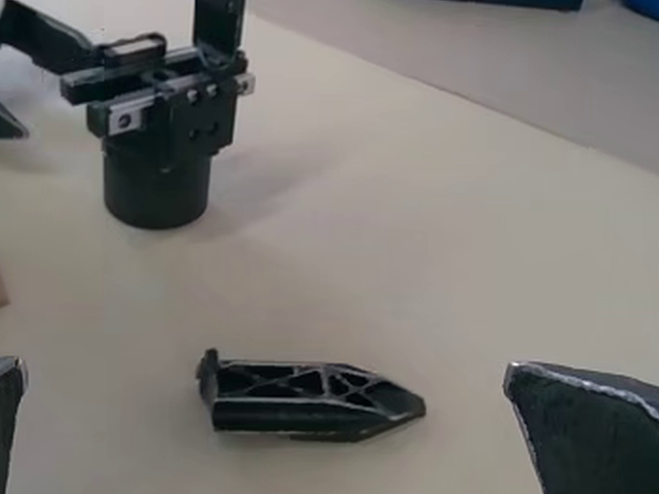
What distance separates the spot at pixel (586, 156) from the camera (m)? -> 0.436 metres.
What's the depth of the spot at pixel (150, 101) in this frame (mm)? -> 283 millimetres.
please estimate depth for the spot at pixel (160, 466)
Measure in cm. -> 22.1 centimetres.
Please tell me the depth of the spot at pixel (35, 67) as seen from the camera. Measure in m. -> 0.419 metres.
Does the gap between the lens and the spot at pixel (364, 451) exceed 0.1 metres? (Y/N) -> Y.
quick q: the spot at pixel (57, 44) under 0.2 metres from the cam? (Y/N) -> N.
